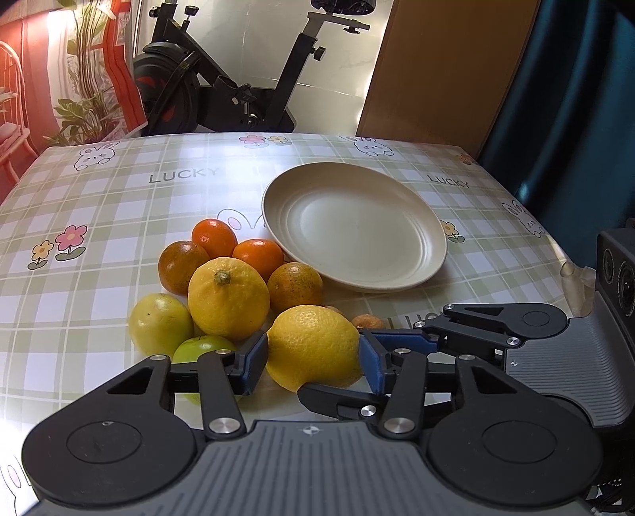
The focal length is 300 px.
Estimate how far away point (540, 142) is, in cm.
45.6
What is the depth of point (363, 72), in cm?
101.0
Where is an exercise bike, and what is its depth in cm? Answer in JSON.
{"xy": [177, 104], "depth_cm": 94.9}
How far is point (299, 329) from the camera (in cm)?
14.3
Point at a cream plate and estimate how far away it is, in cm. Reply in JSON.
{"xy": [349, 221], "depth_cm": 31.3}
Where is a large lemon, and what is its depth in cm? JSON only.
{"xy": [228, 294], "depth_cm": 16.3}
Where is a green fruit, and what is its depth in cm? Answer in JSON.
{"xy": [159, 323], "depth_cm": 16.1}
